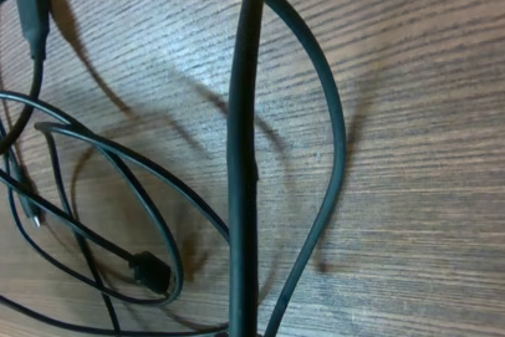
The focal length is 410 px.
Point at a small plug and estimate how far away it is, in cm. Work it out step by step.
Pixel: (152, 271)
Endpoints: (131, 260), (170, 282)
Size in pixels = sqrt((170 - 131)**2 + (282 - 260)**2) = 45 px
Real size ~ 2.3 cm
Distance from the camera = focal length * real size / size in pixels = 410 * 2.3 / 45 = 21.0 cm
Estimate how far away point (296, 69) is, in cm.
14.0
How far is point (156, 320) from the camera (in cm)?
22.6
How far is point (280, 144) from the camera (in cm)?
15.2
